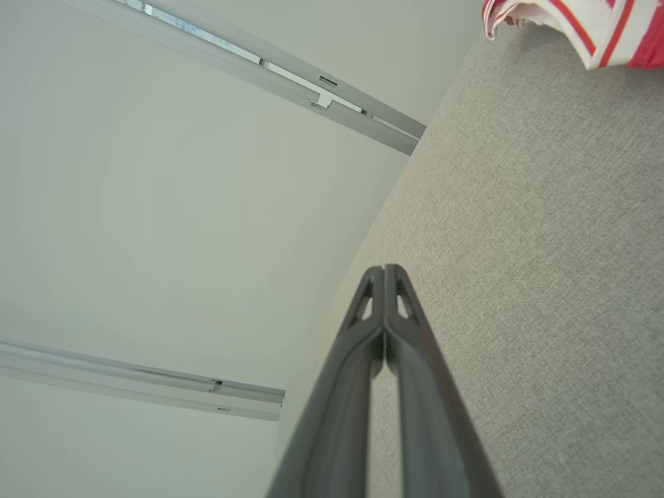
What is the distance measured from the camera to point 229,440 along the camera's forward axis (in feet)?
3.445

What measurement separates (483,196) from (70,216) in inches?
36.38

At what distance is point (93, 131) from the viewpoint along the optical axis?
28.64 inches

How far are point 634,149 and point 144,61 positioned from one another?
0.767m

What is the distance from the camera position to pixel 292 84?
678mm

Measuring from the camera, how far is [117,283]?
95.3 cm

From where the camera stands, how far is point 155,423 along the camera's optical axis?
1.041 m

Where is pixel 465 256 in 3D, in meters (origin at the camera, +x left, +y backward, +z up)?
(-0.101, -0.246, -0.006)

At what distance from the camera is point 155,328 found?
105.1 centimetres

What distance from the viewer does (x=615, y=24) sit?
13.9cm

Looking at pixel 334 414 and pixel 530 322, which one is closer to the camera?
pixel 334 414

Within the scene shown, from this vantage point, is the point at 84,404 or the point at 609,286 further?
the point at 84,404

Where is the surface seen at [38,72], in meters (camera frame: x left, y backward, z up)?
(0.538, -0.664, 0.324)

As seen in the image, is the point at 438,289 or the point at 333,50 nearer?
the point at 438,289

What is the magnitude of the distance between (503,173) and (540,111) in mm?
47

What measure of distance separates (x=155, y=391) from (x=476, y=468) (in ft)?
4.123

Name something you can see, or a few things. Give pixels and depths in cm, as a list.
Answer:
- garment (605, 27): 14.5 cm

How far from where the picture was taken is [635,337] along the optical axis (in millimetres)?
130
